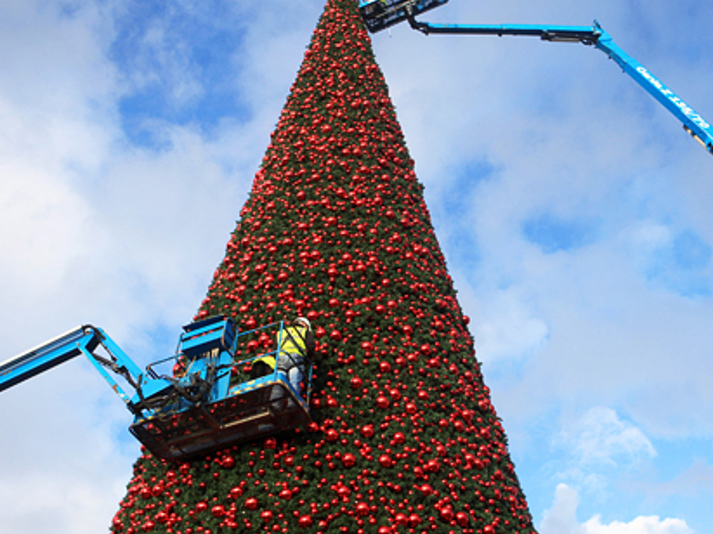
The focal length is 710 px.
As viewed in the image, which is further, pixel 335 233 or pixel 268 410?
pixel 335 233

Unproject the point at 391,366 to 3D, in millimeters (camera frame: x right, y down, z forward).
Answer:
(371, 1063, 7555)

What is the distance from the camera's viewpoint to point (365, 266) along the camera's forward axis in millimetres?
8504

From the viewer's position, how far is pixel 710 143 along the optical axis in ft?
41.6

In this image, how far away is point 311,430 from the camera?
7.14m

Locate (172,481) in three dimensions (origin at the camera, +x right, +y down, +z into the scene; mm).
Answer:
(-1893, 2210, 7387)

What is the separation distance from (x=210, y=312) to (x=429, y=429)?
317 cm

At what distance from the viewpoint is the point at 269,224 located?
9338mm

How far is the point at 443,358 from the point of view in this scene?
7.96m

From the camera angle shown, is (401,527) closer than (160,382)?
Yes

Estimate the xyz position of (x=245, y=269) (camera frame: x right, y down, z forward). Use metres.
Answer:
(-1.38, 0.03, 8.95)

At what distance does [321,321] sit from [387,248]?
4.55ft

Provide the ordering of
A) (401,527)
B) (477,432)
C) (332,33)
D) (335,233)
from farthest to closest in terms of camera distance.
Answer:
1. (332,33)
2. (335,233)
3. (477,432)
4. (401,527)

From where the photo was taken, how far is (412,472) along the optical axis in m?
6.67

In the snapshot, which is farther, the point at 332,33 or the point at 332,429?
the point at 332,33

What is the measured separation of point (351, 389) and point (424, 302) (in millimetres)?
1578

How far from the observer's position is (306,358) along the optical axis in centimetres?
754

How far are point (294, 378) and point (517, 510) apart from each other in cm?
267

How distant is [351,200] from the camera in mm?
9434

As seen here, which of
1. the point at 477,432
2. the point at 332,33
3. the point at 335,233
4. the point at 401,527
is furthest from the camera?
the point at 332,33

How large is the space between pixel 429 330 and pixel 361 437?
5.44 feet

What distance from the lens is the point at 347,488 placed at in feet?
21.5

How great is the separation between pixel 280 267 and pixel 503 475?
11.7 ft
